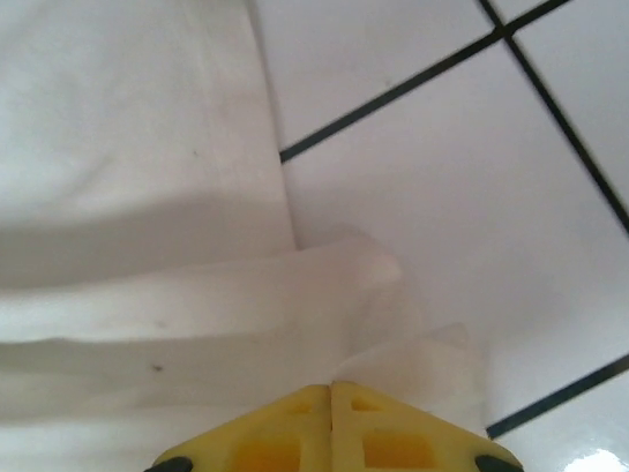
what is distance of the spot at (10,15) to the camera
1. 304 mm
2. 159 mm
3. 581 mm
2

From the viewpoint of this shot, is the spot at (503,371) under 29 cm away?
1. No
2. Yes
2

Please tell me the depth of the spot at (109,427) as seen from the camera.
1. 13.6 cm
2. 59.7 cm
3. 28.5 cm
1

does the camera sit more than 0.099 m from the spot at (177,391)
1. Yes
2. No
1

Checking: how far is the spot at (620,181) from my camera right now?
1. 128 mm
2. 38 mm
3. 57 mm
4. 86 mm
1

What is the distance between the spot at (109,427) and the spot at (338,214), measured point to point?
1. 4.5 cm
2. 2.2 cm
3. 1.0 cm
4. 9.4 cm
4

